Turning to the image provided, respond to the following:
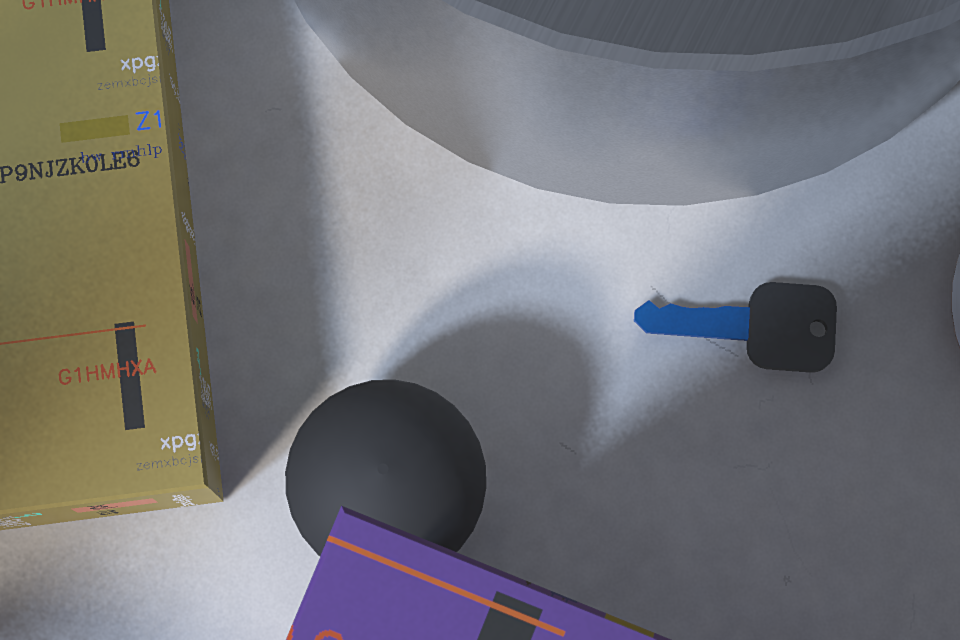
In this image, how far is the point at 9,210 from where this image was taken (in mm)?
462

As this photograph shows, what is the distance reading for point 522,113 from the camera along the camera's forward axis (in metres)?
0.435

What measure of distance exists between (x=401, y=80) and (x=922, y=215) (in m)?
0.126

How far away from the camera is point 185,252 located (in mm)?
466

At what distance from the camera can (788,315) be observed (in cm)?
48.9

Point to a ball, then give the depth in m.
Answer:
(387,464), 0.441 m

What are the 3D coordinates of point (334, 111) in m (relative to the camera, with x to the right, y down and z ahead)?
(-0.033, -0.048, 0.499)

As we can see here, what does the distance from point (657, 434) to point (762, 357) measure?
2.9 centimetres

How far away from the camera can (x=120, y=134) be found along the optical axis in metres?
0.465

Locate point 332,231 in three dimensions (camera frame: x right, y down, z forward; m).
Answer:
(-0.033, -0.020, 0.494)

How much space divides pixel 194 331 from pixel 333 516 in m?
0.053

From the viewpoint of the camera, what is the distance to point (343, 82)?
500 mm

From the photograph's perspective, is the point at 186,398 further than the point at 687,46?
No

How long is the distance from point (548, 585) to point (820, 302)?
8.8cm

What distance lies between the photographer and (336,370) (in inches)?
19.22

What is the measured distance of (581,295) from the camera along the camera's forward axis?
0.492 meters

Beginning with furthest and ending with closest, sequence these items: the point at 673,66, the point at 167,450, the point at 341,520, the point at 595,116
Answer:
the point at 167,450 > the point at 595,116 > the point at 673,66 > the point at 341,520

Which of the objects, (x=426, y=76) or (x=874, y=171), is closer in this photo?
(x=426, y=76)
